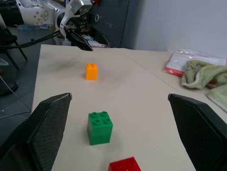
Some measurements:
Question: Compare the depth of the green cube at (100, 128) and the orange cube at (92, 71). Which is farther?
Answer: My answer is the orange cube.

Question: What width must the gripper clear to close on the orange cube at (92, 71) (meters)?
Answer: I'd estimate 0.032 meters.

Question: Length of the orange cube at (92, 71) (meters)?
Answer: About 0.046 meters.

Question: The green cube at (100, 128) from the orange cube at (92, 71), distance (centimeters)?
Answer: The distance is about 21.1 centimeters.

